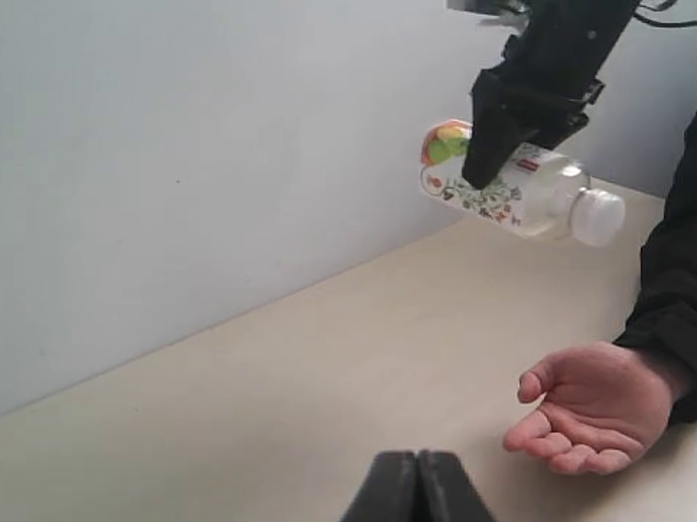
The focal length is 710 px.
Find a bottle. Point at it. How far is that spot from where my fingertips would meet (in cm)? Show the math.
Where the fingertips would meet: at (425, 502), depth ≈ 12.0 cm
Bottle: at (541, 198), depth ≈ 42.0 cm
Ahead = object depth - fingertip depth = 42.0 - 12.0 = 30.0 cm
Right of the fingertips ≈ 7.3 cm
Down from the fingertips ≈ -10.0 cm
Straight-line distance = √(ahead² + right² + down²) = √(30.0² + 7.3² + (-10.0)²) = 32.5 cm
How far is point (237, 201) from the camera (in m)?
0.716
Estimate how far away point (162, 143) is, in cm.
63.8
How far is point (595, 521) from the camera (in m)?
0.520
